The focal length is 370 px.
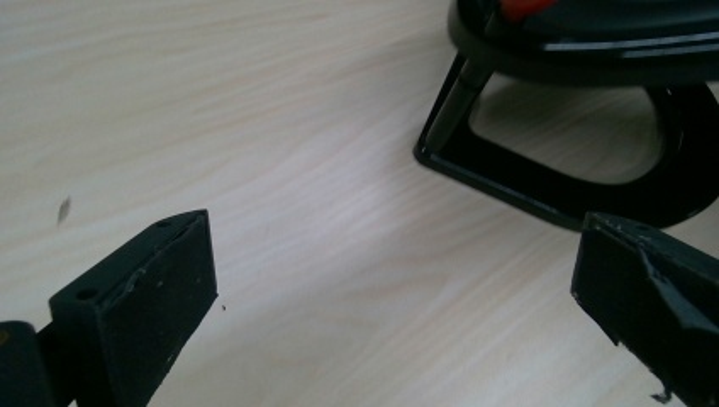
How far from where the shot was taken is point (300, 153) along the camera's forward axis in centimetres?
26.0

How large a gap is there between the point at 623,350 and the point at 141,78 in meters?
0.38

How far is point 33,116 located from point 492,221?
32.0 centimetres

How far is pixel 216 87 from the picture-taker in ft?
0.90

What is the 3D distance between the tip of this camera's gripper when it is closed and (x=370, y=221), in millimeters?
132

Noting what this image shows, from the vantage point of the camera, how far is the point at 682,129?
31.3 cm

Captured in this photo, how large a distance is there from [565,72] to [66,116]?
0.30 m

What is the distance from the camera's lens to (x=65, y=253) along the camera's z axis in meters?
0.21

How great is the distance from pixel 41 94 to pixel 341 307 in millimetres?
252

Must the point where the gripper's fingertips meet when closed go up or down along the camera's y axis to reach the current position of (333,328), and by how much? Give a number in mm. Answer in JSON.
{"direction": "down", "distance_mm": 64}

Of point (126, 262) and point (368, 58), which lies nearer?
point (126, 262)

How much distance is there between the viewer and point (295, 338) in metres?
0.21

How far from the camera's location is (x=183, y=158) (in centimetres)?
24.6

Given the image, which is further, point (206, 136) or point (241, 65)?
point (241, 65)

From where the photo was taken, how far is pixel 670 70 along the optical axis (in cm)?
15.6

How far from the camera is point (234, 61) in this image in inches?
11.39

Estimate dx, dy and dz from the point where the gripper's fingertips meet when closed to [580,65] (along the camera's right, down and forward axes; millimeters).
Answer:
(89, -69, 49)

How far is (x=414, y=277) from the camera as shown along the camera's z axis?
233 mm

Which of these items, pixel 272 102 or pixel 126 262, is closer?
pixel 126 262

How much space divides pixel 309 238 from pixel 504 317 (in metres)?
0.13

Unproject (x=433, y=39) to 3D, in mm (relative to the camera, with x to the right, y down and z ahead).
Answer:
(68, -150, 336)

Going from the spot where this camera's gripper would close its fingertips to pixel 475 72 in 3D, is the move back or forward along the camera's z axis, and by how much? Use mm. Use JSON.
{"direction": "forward", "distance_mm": 80}

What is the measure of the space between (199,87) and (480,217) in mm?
227

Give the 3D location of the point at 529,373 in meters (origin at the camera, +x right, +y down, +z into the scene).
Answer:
(0.101, 0.101, 0.217)

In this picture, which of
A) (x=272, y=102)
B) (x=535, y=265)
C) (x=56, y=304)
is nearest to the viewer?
(x=56, y=304)

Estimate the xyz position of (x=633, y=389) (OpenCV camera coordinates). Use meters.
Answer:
(0.166, 0.112, 0.221)

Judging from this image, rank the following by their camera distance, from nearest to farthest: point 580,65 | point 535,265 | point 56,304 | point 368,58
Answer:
point 56,304 → point 580,65 → point 535,265 → point 368,58
